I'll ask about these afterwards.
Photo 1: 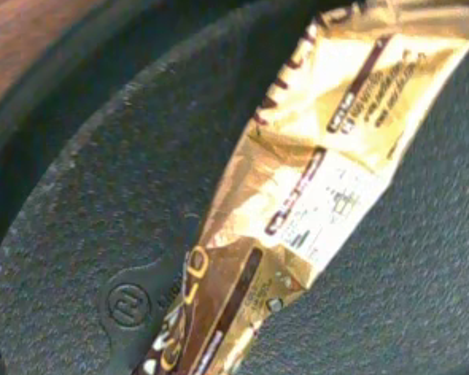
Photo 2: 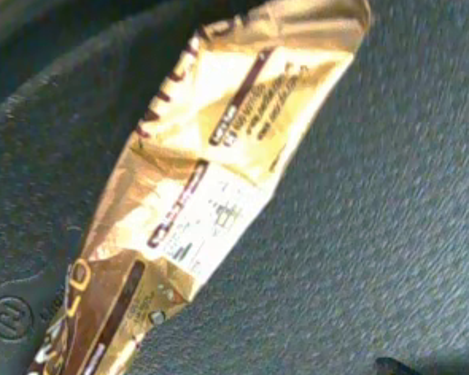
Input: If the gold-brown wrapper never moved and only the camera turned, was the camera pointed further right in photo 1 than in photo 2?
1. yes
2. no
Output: 2. no
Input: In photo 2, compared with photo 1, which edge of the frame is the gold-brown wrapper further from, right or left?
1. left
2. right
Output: 2. right
